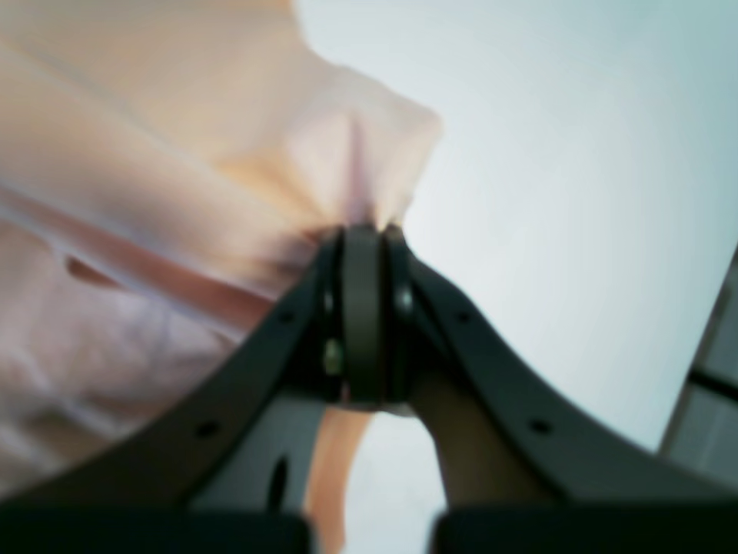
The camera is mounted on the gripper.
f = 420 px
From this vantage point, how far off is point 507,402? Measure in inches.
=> about 2.4 inches
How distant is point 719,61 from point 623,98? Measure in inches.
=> about 3.6 inches
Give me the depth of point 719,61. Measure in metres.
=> about 0.287 metres
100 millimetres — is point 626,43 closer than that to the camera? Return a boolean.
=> false
